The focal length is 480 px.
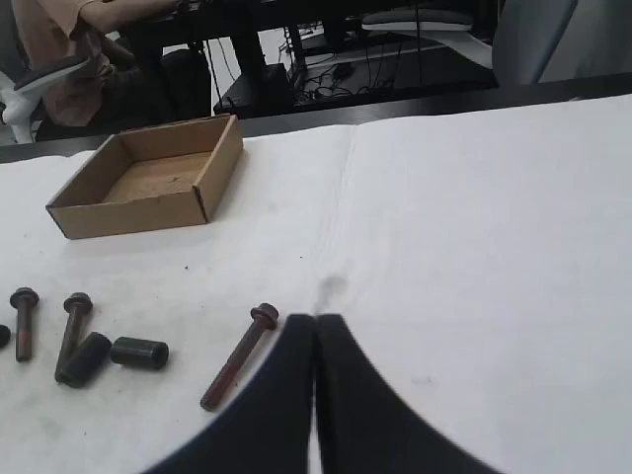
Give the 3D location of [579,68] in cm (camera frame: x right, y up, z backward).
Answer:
(38.3, 21.5, -71.2)

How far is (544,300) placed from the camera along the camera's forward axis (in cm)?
30.0

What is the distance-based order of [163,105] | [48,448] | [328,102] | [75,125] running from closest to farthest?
[48,448]
[163,105]
[75,125]
[328,102]

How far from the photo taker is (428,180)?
17.04 inches

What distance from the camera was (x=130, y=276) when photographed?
1.331 feet

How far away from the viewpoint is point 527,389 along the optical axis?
0.255 metres

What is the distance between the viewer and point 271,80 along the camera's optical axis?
1961mm

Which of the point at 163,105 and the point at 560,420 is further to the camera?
the point at 163,105

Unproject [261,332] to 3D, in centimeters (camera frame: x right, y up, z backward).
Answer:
(-3.7, -7.7, -32.1)

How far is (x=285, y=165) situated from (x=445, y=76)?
6.639 ft

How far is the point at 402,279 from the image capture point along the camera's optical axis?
0.339 m

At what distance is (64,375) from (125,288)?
0.091 metres

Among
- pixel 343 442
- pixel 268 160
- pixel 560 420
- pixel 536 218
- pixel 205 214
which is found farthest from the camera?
pixel 268 160

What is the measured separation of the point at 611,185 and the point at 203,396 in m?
0.333

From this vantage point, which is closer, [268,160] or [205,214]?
[205,214]

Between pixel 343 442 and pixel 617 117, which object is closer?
pixel 343 442

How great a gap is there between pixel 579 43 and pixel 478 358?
0.589m

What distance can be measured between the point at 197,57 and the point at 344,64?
4.594 feet

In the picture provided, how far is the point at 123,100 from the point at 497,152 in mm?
1538

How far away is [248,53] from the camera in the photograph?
197.9cm

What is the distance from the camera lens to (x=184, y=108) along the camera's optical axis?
5.371 feet

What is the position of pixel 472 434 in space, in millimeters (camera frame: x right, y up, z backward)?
(77, -109, -242)

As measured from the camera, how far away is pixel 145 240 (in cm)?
44.9
